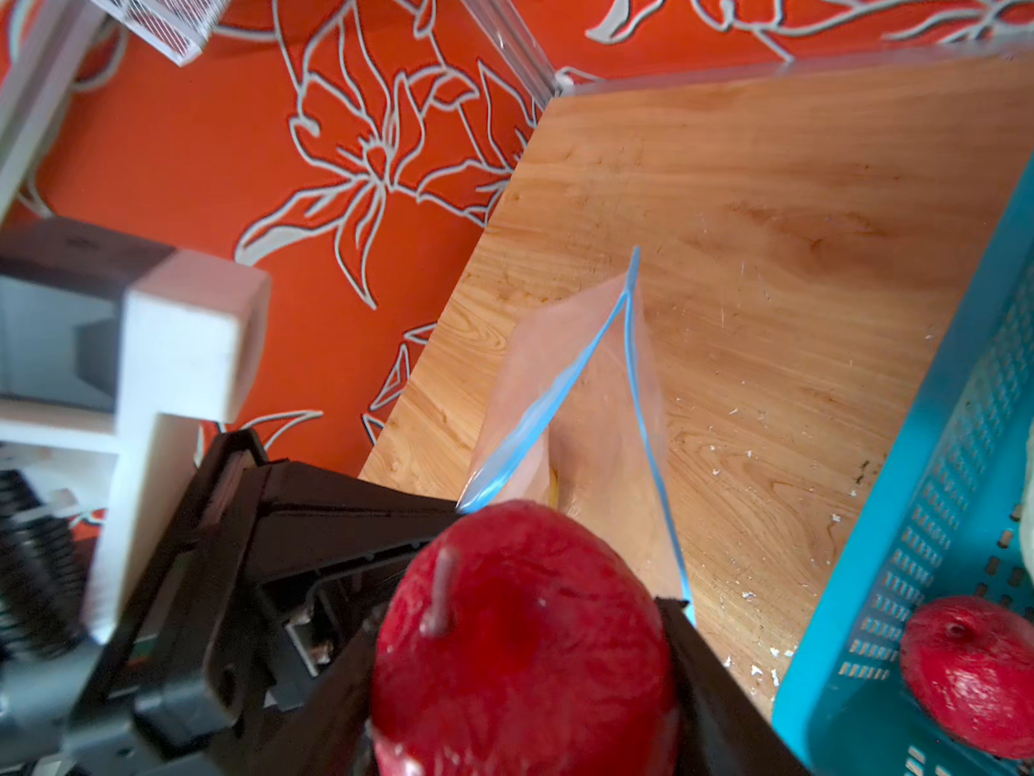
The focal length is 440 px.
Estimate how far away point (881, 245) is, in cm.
32.0
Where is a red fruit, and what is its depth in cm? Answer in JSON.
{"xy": [539, 688], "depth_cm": 7.1}
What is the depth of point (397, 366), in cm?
68.9
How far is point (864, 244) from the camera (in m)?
0.327
